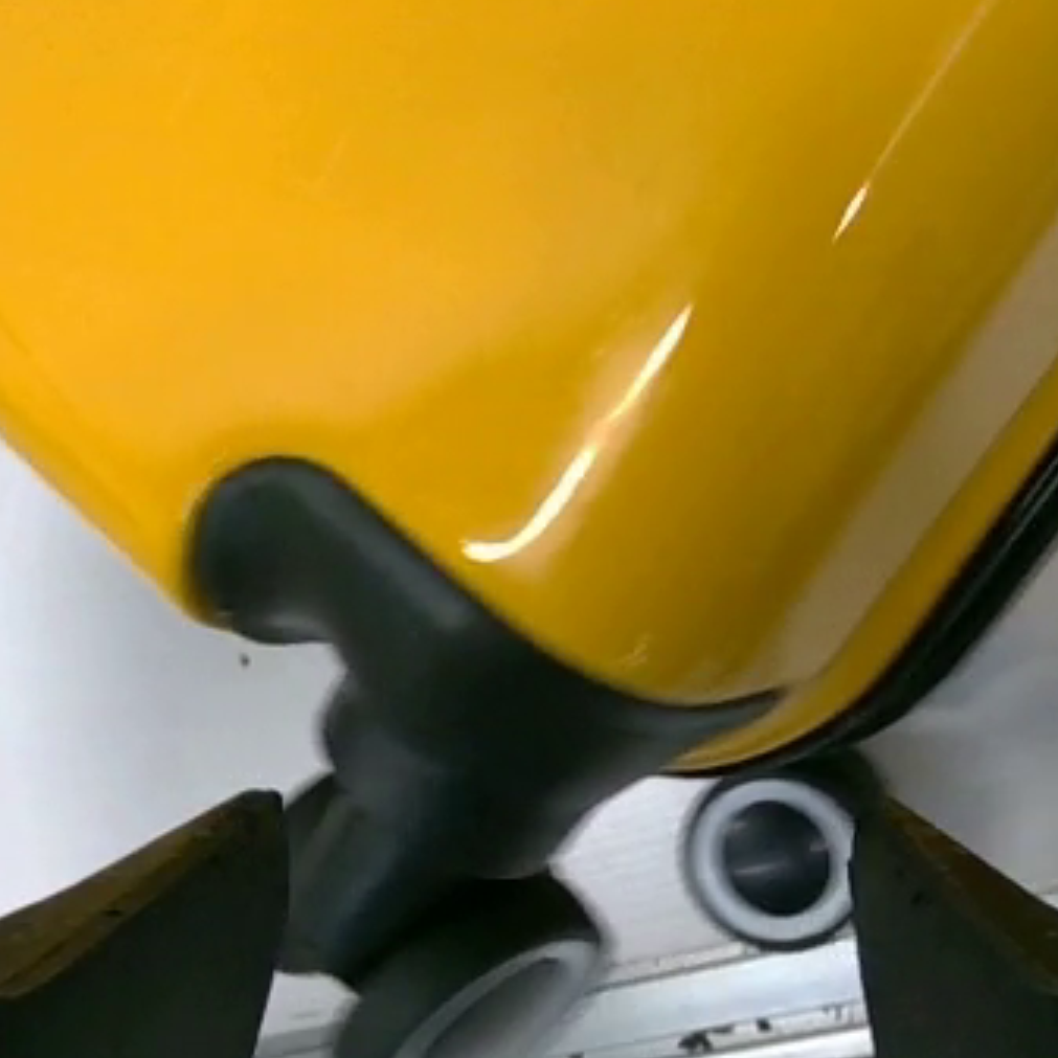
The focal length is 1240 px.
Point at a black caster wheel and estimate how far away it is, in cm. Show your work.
Location: (767, 836)
Endpoints: (752, 944), (789, 766)
Span in the image = sqrt((789 - 752)^2 + (944 - 766)^2) = 182 px
Physical span ≈ 5.1 cm
Distance = focal length * physical span / span in the image = 1240 * 5.1 / 182 = 34.7 cm
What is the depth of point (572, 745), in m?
0.15
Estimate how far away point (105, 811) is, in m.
0.52
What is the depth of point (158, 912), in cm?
10.7
